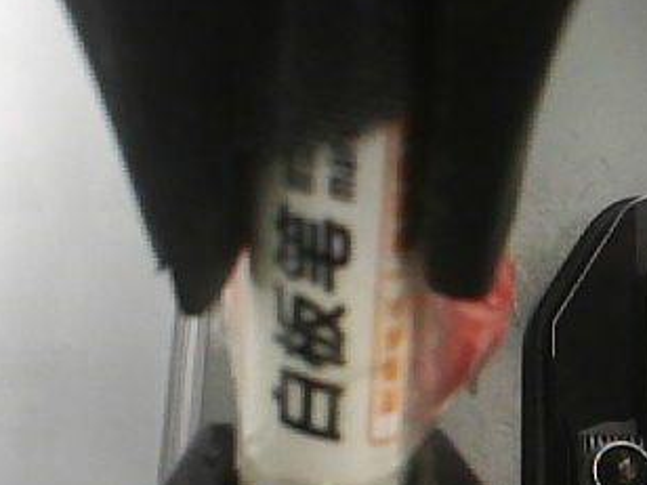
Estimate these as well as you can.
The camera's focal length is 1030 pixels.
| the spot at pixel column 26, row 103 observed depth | 35 cm |
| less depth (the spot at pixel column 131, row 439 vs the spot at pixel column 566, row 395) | the spot at pixel column 131, row 439 |
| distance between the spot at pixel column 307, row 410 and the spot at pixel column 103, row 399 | 29 cm |
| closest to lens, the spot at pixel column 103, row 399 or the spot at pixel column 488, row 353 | the spot at pixel column 488, row 353 |
